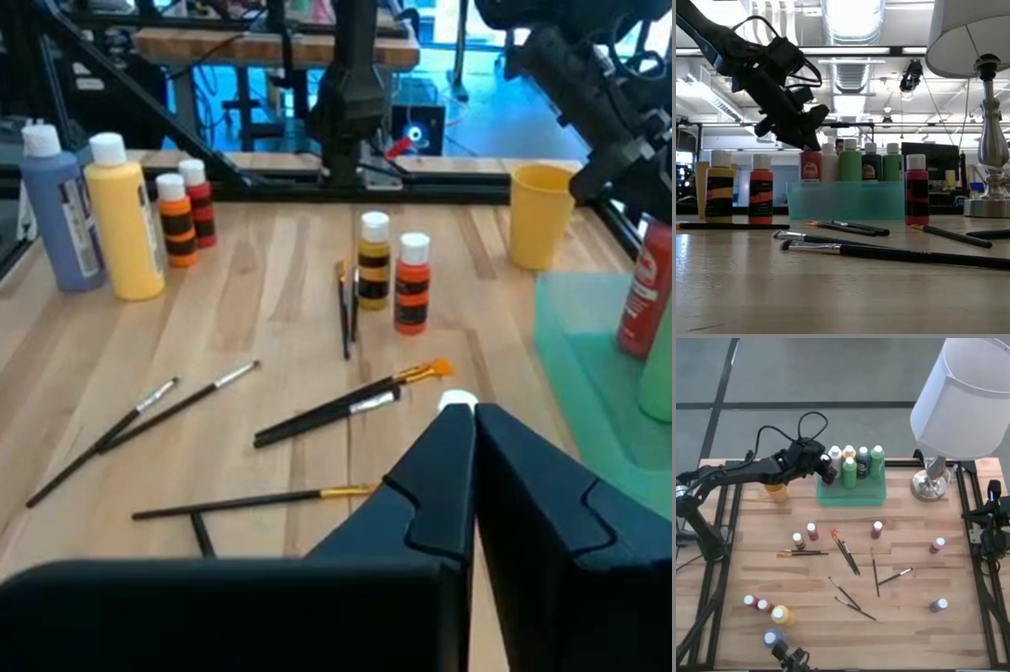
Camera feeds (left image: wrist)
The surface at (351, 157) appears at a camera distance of 0.82 metres.
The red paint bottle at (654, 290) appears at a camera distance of 0.51 metres.
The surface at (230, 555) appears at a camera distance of 0.40 metres.
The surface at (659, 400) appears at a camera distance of 0.47 metres.
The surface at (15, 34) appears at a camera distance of 0.72 metres.
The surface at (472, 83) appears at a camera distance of 4.18 metres.
